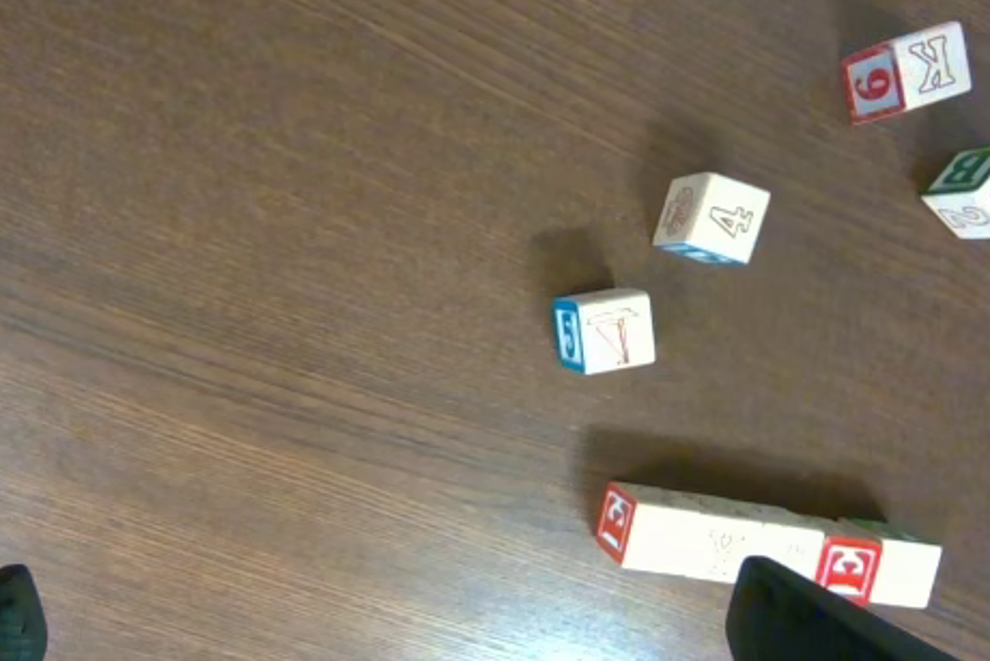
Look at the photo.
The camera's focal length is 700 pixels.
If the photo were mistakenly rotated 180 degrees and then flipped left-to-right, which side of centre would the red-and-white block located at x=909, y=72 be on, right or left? Right
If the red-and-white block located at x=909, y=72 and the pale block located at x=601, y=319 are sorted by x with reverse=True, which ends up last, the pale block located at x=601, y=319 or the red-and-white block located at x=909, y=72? The pale block
